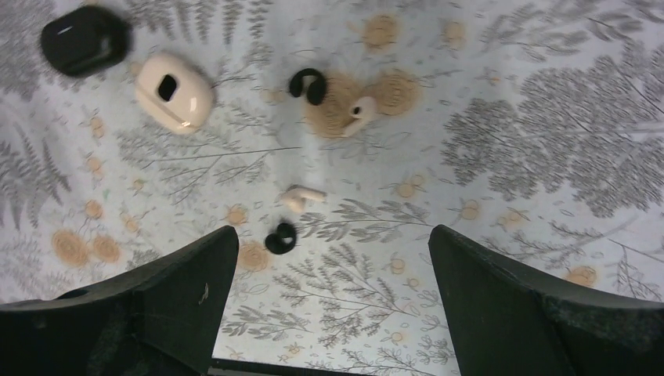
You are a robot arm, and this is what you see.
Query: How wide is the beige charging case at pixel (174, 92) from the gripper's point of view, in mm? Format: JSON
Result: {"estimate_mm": 53}
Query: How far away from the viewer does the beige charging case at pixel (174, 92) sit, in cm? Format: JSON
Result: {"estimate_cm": 22.8}
